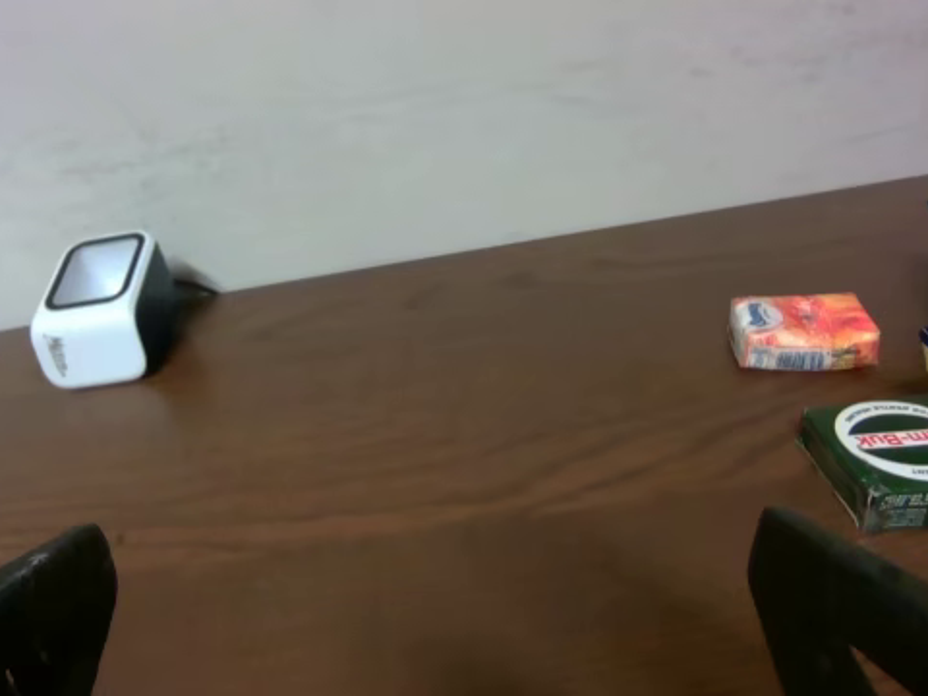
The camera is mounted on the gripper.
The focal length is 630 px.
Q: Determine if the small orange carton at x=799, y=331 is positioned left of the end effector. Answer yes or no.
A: No
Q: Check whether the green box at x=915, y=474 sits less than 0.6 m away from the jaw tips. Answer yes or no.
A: Yes
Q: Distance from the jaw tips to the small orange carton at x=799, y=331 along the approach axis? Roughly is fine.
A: Approximately 0.28 m
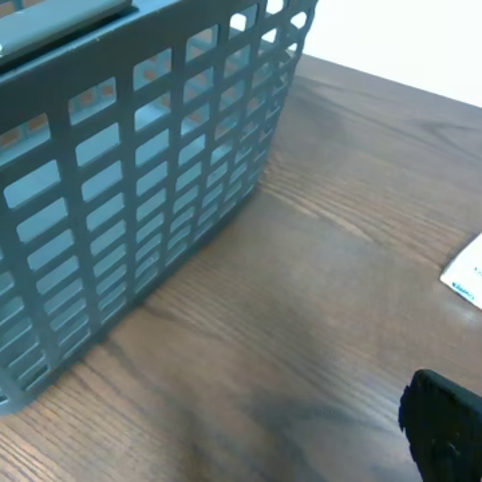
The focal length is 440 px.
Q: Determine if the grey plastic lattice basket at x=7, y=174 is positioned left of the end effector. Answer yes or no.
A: Yes
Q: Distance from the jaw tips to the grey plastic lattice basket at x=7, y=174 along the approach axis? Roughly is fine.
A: Approximately 0.09 m
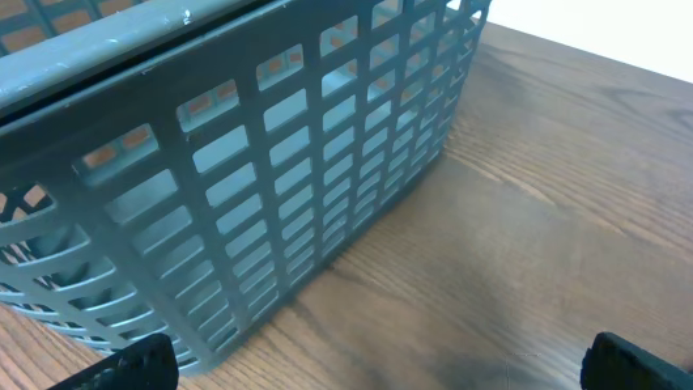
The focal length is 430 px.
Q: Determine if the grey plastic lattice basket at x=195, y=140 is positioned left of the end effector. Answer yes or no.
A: Yes
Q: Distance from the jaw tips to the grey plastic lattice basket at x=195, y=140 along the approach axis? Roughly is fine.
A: Approximately 0.09 m
